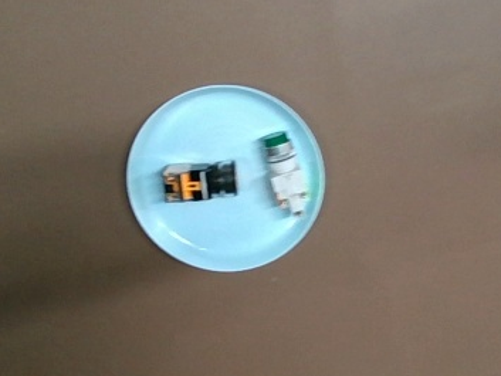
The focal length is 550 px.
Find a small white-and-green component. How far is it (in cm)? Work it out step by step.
Location: (285, 175)
Edge pixels: (272, 133), (299, 214)
Span in the image = sqrt((299 - 272)^2 + (214 - 133)^2) = 85 px
Actual span ≈ 7.9 cm
Depth = focal length * actual span / span in the image = 550 * 7.9 / 85 = 51.1 cm
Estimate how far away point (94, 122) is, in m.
0.513
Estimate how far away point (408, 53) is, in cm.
51.8
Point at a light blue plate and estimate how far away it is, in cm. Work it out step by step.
Location: (210, 125)
Edge pixels: (127, 178), (324, 178)
Span in the image = 324 - 127 = 197 px
Actual span ≈ 18.8 cm
Depth = focal length * actual span / span in the image = 550 * 18.8 / 197 = 52.5 cm
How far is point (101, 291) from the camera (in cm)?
56.6
